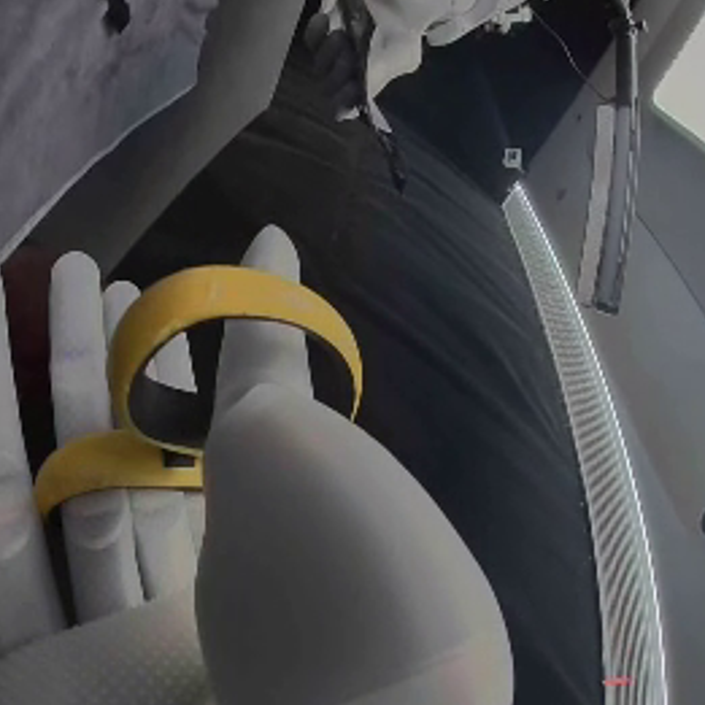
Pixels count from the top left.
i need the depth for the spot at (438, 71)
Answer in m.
2.33m.
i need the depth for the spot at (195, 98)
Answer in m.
0.38m.
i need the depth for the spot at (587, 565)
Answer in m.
1.18m.
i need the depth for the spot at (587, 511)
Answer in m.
1.34m.
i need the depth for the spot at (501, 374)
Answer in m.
1.47m.
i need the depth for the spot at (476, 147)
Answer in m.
2.64m.
